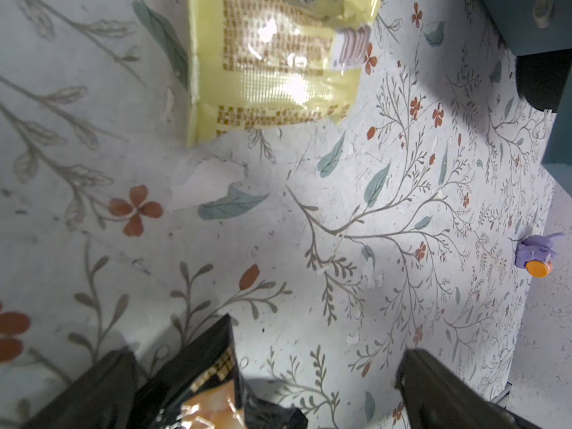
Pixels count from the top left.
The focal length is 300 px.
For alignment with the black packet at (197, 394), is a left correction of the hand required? Yes
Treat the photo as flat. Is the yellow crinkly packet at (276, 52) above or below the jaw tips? Above
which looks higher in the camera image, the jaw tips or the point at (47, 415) The jaw tips
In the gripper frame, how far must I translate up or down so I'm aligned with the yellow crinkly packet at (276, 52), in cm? Up: 8.4 cm
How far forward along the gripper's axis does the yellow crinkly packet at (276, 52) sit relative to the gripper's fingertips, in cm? Approximately 3.6 cm
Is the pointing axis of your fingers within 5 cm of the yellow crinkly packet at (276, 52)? No
